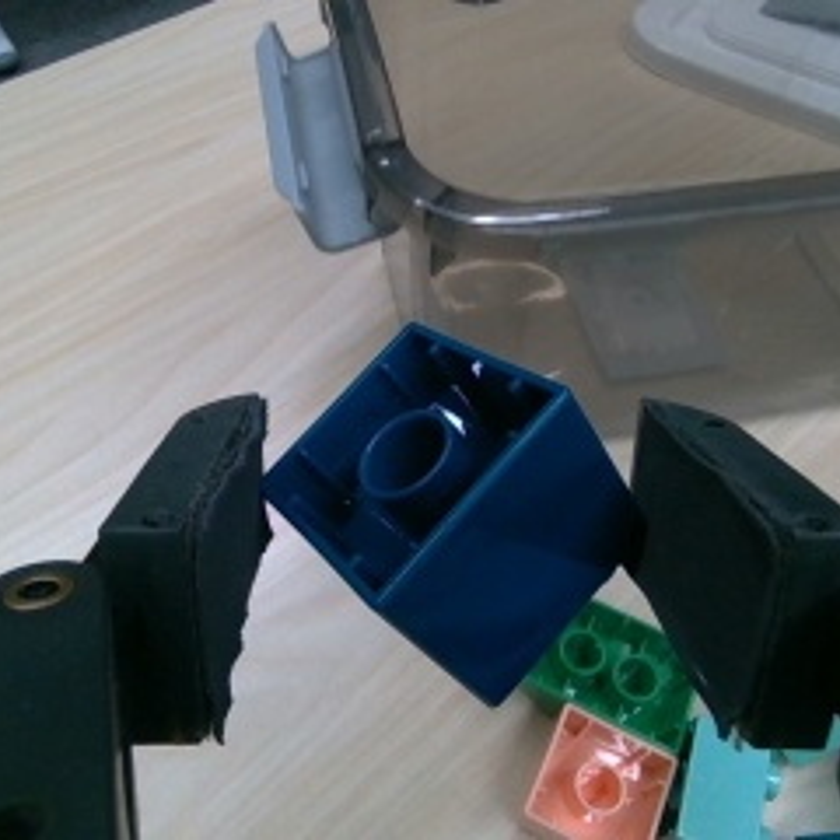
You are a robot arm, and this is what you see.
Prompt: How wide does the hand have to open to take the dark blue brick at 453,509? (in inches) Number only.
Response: 1.7

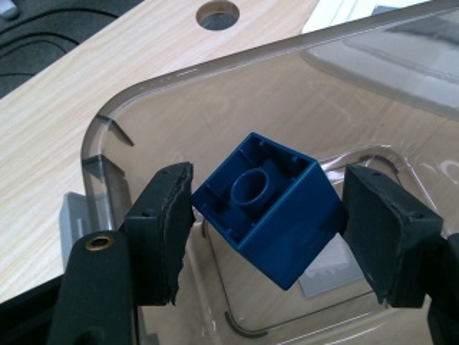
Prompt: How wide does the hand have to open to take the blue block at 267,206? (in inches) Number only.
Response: 1.8

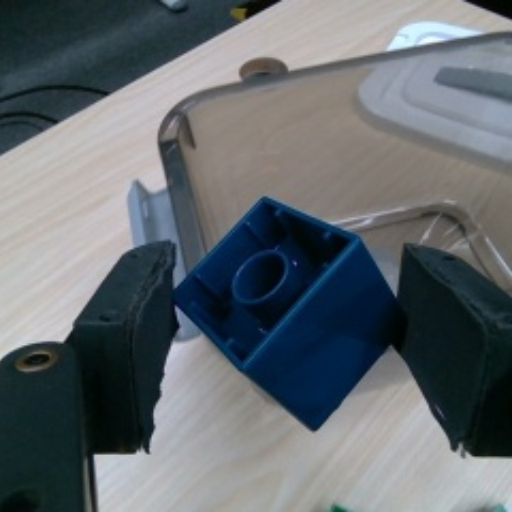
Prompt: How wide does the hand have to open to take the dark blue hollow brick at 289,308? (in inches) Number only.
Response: 1.7

